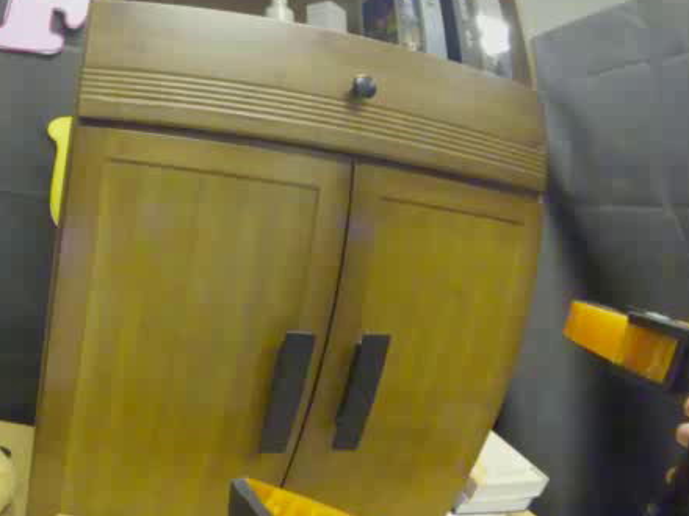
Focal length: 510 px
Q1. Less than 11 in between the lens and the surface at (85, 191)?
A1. Nope

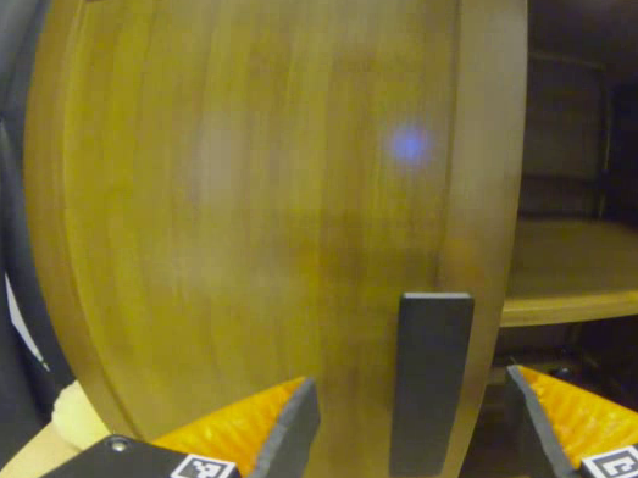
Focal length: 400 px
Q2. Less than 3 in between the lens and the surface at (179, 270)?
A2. Nope

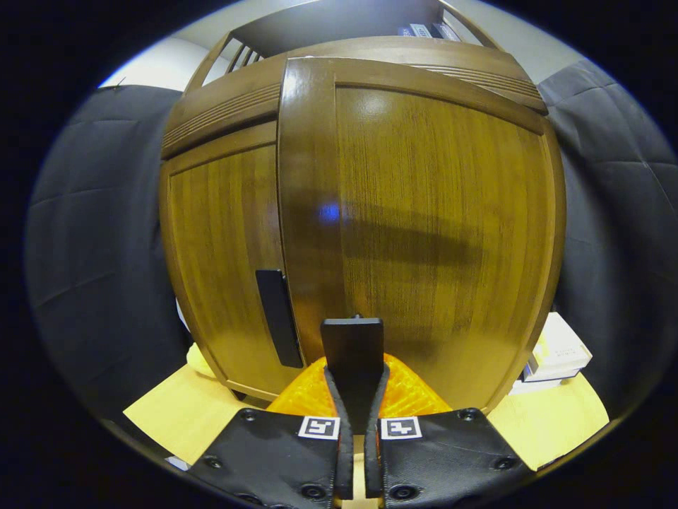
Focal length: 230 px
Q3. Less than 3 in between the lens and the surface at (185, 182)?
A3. Nope

